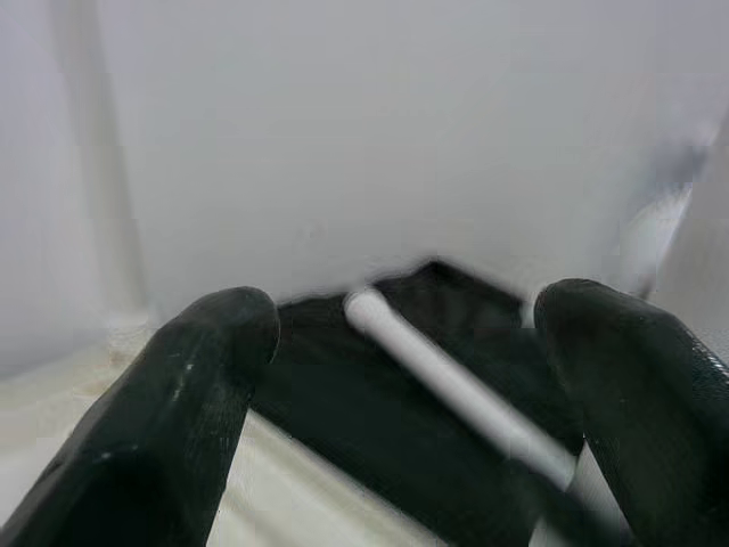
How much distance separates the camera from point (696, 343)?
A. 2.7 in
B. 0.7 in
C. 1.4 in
A. 2.7 in
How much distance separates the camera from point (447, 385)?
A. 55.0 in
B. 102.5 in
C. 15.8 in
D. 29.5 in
C. 15.8 in
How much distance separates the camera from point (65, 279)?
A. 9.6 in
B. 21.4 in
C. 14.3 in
C. 14.3 in
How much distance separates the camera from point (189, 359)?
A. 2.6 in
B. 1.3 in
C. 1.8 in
A. 2.6 in
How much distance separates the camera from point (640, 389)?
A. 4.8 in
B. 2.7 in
B. 2.7 in
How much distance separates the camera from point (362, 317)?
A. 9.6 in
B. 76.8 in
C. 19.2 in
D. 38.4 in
C. 19.2 in
